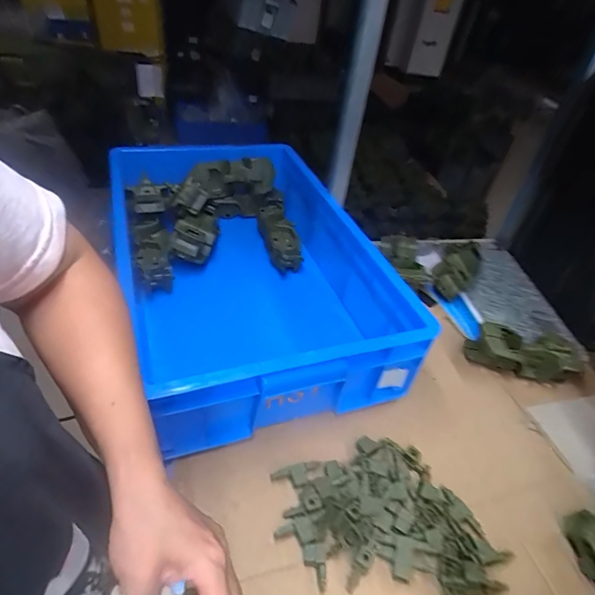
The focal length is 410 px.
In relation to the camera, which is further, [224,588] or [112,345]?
[112,345]

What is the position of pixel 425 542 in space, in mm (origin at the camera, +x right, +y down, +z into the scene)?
(149, 285, 479)

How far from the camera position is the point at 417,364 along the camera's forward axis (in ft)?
1.95

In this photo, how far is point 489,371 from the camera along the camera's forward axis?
714 mm

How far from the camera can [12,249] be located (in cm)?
27.5

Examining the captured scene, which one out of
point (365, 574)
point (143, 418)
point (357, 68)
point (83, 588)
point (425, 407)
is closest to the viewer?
point (83, 588)

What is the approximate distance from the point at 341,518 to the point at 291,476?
78 mm

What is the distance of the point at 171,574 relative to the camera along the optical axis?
9.66 inches

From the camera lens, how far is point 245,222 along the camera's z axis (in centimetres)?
96.1

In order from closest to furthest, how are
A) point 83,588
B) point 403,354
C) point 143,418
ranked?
point 83,588
point 143,418
point 403,354

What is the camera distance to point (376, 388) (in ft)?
2.04

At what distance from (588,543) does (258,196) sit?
81.6cm

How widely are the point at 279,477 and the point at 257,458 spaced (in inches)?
1.64

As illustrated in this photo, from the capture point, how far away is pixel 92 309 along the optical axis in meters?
0.32

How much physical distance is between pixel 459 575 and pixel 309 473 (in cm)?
19.8

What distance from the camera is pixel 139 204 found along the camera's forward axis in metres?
0.77

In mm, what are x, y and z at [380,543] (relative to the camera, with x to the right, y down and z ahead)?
(98, 291, 487)

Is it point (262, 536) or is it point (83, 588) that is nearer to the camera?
point (83, 588)

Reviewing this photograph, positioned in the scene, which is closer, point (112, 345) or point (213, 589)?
point (213, 589)

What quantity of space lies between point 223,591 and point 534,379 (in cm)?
65.1

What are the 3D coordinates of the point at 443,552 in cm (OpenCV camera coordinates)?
(16.8, 29.3, 47.3)

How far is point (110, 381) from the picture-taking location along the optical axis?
0.30 metres

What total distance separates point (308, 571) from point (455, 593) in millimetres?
162
